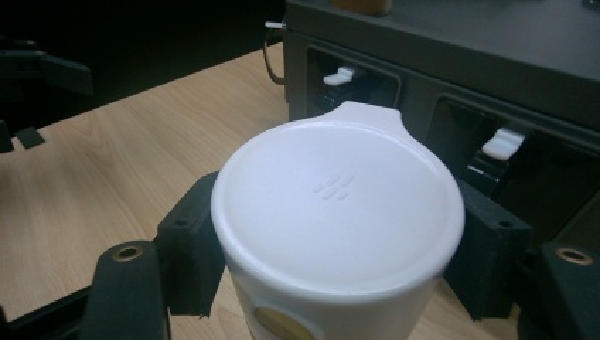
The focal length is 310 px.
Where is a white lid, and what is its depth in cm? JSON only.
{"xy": [338, 213], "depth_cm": 7.6}
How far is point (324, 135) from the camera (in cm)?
9.5
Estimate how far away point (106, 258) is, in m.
0.065
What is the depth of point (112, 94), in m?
0.481
